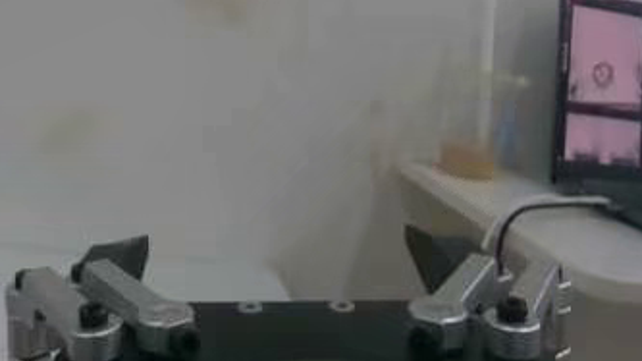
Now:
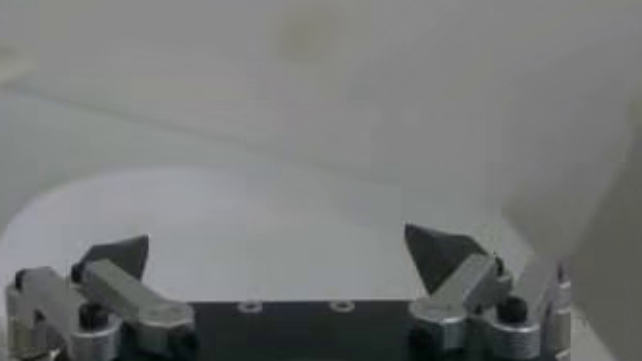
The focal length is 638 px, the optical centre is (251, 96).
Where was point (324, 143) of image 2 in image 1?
[98, 232]
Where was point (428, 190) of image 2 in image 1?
[203, 260]
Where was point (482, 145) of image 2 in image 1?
[245, 212]
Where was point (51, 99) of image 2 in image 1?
out of view
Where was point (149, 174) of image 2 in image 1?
out of view
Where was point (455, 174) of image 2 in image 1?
[226, 242]
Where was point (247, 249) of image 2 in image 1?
out of view
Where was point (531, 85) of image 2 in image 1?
[278, 153]
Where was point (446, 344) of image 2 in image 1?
on the gripper
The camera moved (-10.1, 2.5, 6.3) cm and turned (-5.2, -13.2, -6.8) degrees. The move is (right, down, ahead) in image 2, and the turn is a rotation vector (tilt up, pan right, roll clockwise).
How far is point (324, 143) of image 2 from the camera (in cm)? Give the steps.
In image 1: (98, 232)
Lens distortion: small
With the camera's turn undone = (98, 232) rotated by (5.2, 13.2, 6.8) degrees = (238, 160)
Shift in x = 238 − 324 = -86 px
Pixels from centre = 238 − 251 = -13 px
Depth = (focal length × move right − pixels from centre × move ahead) / shift = (638 × (-10.1) − (-13) × 6.3) / (-86) = (-6443.8 − (-81.9)) / (-86) = -6361.9 / (-86) = 74.0 cm
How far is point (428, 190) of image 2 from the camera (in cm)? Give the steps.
In image 1: (203, 260)
Lens distortion: small
With the camera's turn undone = (203, 260) rotated by (5.2, 13.2, 6.8) degrees = (335, 202)
Shift in x = 335 − 428 = -93 px
Pixels from centre = 335 − 251 = 84 px
Depth = (focal length × move right − pixels from centre × move ahead) / shift = (638 × (-10.1) − 84 × 6.3) / (-93) = (-6443.8 − 529.2) / (-93) = -6973 / (-93) = 75.0 cm
